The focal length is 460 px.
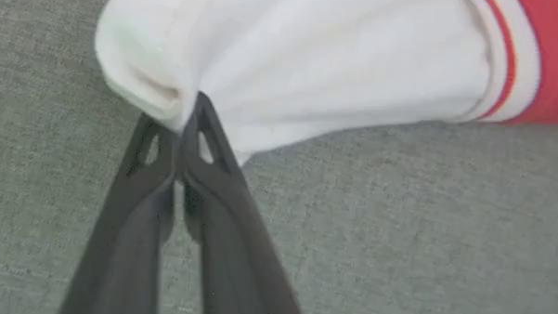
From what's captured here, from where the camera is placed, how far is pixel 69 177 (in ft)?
0.410

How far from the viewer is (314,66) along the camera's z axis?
0.138 metres

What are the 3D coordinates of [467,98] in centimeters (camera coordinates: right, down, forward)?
(6.1, -2.1, 16.5)

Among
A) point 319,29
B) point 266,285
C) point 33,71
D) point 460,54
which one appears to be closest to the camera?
point 266,285

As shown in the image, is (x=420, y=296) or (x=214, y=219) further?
(x=420, y=296)

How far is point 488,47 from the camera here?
166 millimetres

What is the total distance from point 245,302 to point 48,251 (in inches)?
3.41

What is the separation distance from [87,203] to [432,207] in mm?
114

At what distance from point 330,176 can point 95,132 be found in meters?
0.076

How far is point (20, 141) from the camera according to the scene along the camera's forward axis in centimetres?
11.8

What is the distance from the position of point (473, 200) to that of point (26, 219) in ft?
0.484

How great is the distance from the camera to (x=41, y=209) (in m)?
0.123

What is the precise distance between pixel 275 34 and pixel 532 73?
94mm

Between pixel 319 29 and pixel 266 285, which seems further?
pixel 319 29

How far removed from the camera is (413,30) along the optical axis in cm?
15.4

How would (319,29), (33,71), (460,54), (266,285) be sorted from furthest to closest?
(460,54), (319,29), (33,71), (266,285)

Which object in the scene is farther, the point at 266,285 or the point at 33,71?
the point at 33,71

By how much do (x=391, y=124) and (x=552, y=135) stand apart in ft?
0.224

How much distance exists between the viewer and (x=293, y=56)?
0.442ft

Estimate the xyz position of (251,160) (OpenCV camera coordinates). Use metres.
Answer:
(-0.009, 0.001, 0.145)

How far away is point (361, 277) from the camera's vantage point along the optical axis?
165mm

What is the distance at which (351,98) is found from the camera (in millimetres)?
145

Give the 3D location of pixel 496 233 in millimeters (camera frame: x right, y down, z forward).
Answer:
(73, 25, 184)
